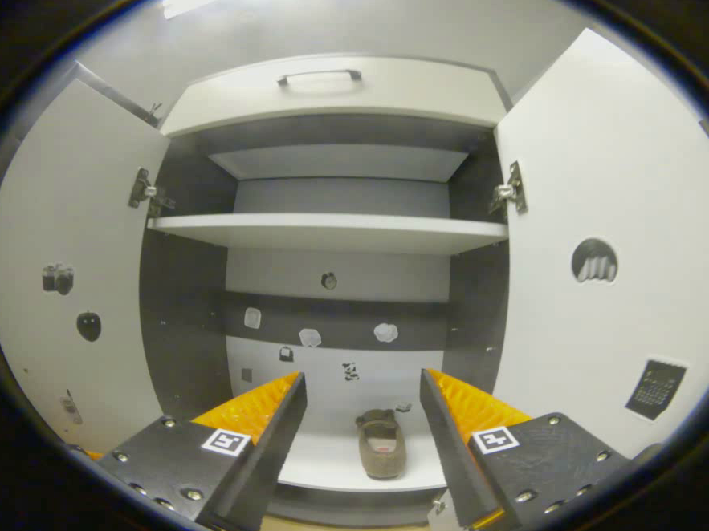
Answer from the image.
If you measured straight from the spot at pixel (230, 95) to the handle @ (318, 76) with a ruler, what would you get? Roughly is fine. roughly 0.13 m
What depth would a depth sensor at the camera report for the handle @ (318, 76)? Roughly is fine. roughly 0.26 m
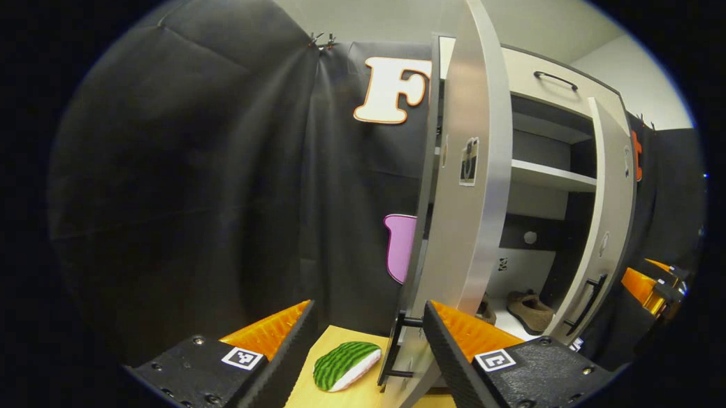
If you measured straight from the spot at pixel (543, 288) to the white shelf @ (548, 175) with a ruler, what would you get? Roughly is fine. roughly 0.50 m
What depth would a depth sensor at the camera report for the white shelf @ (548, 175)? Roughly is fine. roughly 0.34 m
